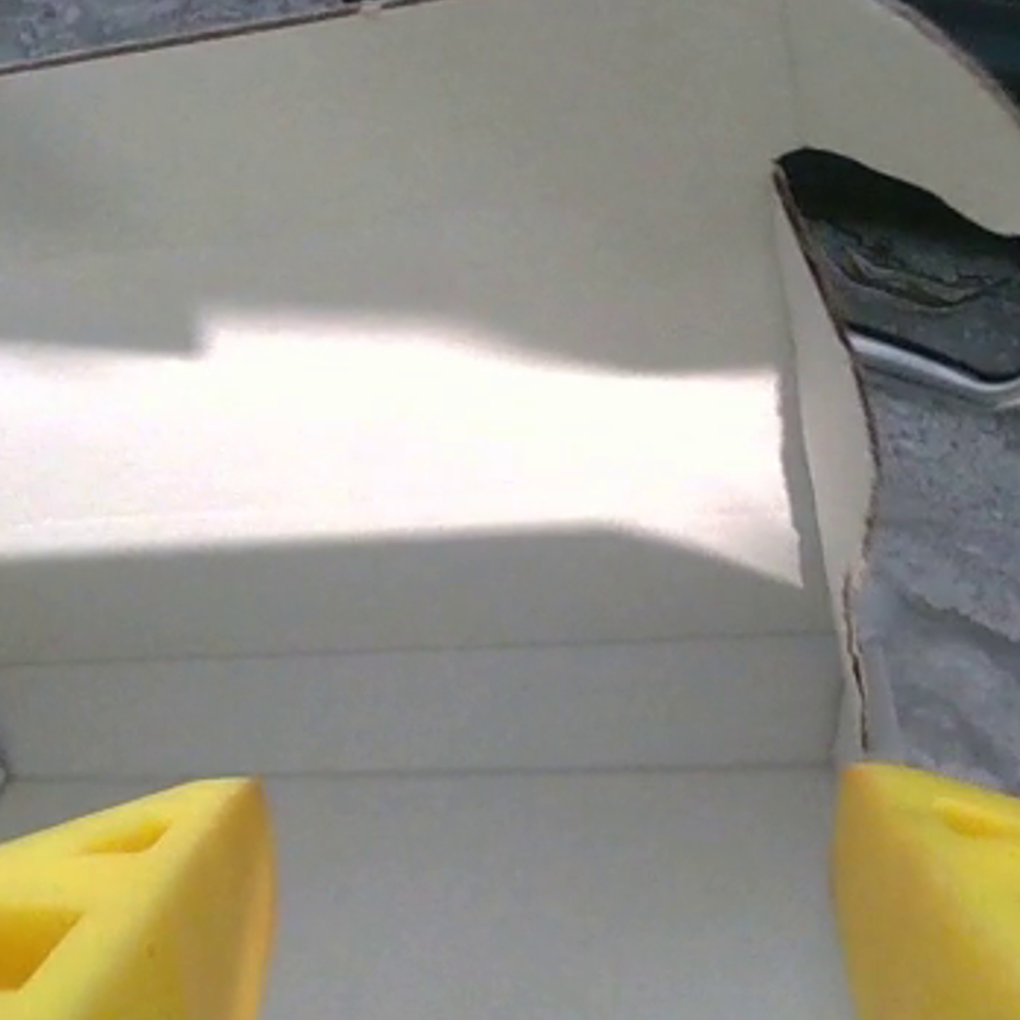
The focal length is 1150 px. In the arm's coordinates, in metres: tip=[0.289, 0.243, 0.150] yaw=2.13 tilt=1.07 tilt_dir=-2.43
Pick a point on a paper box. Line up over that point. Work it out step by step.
Paper box: at (335, 279)
Where the gripper would land: (761, 1011)
Gap right in the image ~ -0.020 m
Gap up in the image ~ 0.056 m
Image right, in the arm's axes = (cos(yaw), sin(yaw)) = (cos(2.13), sin(2.13)) = (-0.531, 0.848)
Image up, in the arm's axes = (-sin(yaw), cos(yaw)) = (-0.848, -0.531)
Move = gap right * image right + gap up * image up = -0.020 * (-0.531, 0.848) + 0.056 * (-0.848, -0.531) = (-0.037, -0.047) m
New position = tip + move = (0.289, 0.243) + (-0.037, -0.047) = (0.252, 0.196) m
Length of the move = sqrt((-0.037)**2 + (-0.047)**2) = 0.060 m
Lined up to begin with (within 0.02 m)? 0.060 >= 0.02, so no
